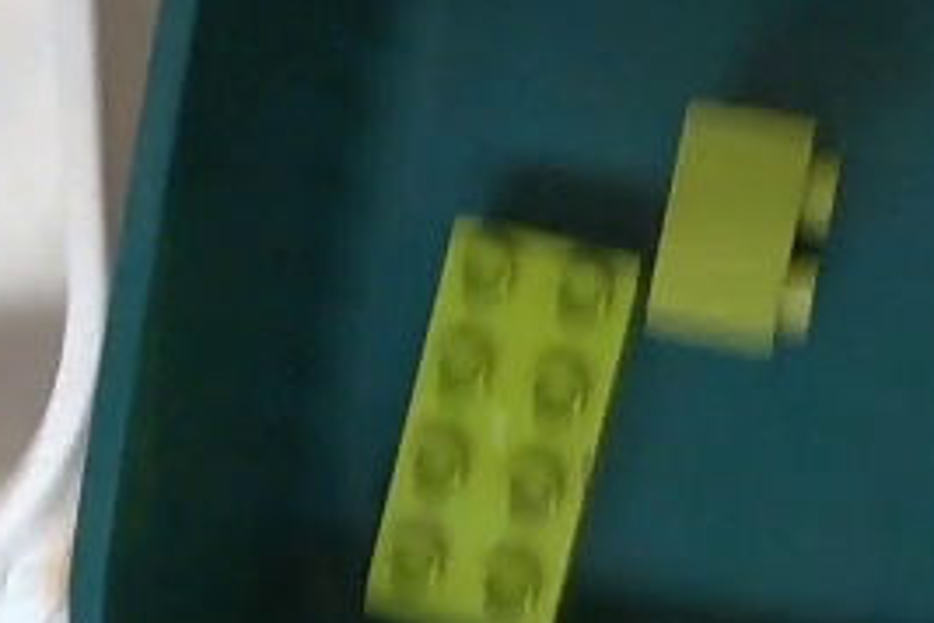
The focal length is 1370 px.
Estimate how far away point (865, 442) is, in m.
0.228
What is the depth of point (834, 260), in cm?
23.0
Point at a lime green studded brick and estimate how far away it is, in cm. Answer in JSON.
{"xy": [533, 309], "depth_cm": 21.9}
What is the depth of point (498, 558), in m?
0.220
